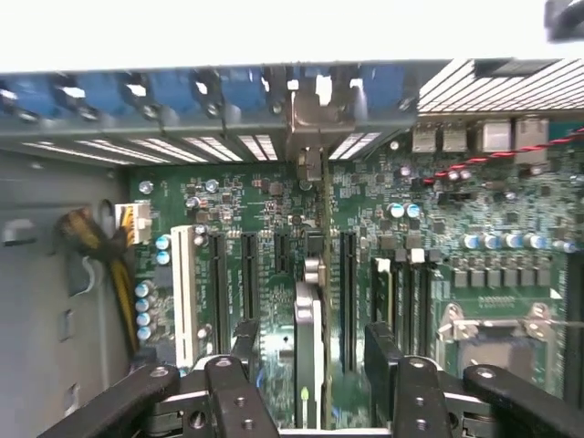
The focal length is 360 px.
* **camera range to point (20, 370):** 14.3 cm
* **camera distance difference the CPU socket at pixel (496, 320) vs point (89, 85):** 12.3 cm
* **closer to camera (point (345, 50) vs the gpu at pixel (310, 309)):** point (345, 50)
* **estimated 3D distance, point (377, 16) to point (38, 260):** 16.2 cm
